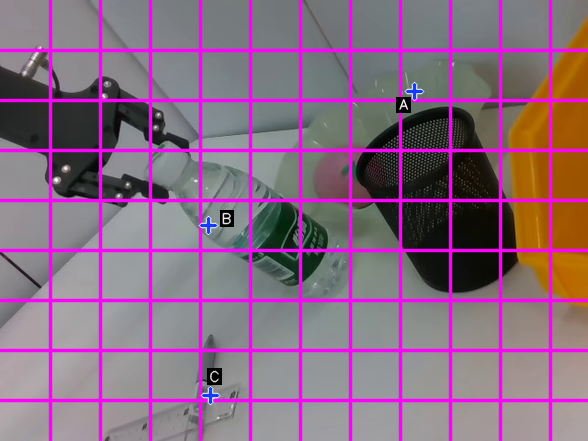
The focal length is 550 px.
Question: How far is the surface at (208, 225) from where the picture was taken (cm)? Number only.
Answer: 41.4

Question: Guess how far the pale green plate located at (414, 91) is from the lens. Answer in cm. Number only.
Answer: 56.9

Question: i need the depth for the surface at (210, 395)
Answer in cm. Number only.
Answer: 45.5

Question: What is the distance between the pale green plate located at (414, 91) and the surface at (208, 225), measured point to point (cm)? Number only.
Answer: 27.6

